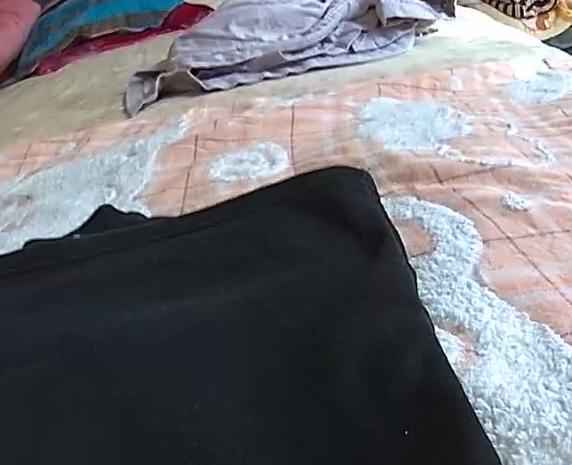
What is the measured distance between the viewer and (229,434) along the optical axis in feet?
0.528

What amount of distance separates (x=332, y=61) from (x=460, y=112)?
305 millimetres

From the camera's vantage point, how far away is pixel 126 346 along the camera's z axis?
204 mm

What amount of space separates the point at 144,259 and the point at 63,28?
157.9 cm

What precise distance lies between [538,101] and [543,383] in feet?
1.196

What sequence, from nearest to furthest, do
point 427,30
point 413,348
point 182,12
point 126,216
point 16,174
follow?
1. point 413,348
2. point 126,216
3. point 16,174
4. point 427,30
5. point 182,12

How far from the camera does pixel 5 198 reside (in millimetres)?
477

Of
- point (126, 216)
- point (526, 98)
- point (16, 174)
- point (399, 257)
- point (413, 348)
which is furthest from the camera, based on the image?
point (16, 174)

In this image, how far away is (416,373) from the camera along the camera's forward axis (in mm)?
161

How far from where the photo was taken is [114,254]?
28.6 centimetres

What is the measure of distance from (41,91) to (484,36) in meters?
0.953

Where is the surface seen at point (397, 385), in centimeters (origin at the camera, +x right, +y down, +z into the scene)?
(3.5, 4.6, 16.1)

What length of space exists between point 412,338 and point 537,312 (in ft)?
0.227

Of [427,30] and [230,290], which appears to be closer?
[230,290]

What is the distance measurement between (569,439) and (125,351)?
0.161 metres

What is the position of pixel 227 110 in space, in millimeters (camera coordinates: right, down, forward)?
(-61, -133, 584)

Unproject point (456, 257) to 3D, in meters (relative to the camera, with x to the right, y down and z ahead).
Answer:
(0.081, 0.010, 0.251)

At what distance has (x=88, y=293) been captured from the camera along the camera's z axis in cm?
25.5

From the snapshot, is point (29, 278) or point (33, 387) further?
point (29, 278)

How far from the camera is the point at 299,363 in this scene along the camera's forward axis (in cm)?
18.5

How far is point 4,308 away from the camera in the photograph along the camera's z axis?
26.1 cm

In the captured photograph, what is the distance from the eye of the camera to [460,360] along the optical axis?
189 millimetres
